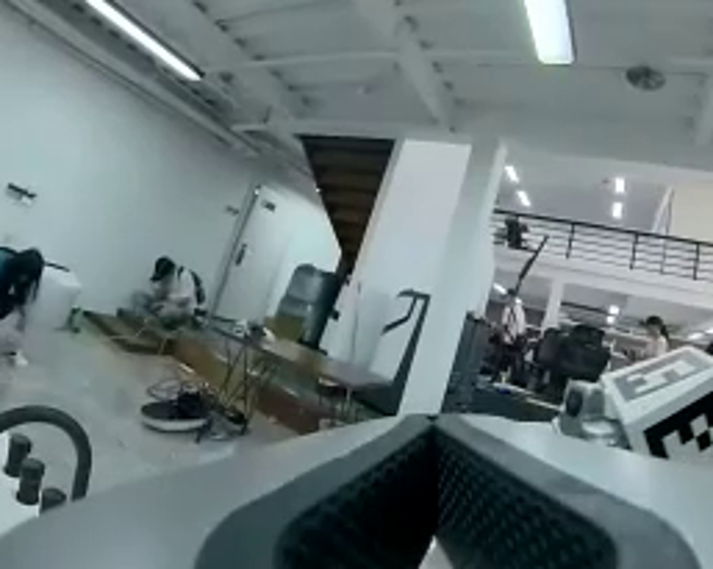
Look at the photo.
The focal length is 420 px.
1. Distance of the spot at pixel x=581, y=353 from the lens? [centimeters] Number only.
340
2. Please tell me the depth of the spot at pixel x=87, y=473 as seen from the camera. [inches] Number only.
26
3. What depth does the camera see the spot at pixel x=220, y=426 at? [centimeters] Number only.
301
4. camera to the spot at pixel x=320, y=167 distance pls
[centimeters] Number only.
475
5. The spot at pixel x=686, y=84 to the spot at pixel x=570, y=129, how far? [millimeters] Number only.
976
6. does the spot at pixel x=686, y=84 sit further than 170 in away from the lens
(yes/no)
No.
